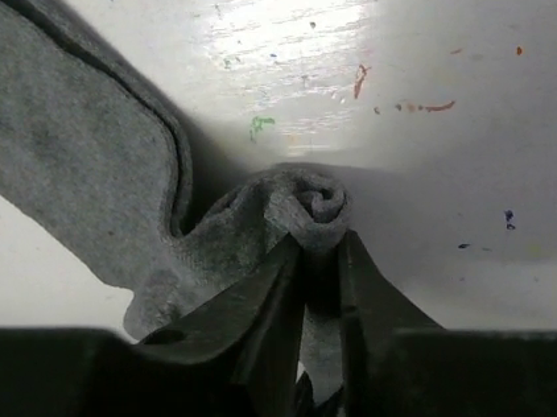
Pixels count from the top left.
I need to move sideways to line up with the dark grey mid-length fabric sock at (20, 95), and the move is 9 centimeters left.
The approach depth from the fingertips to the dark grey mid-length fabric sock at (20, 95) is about 3 centimeters.
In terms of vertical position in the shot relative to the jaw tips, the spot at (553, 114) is further up.
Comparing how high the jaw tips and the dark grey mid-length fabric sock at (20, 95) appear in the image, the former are lower.
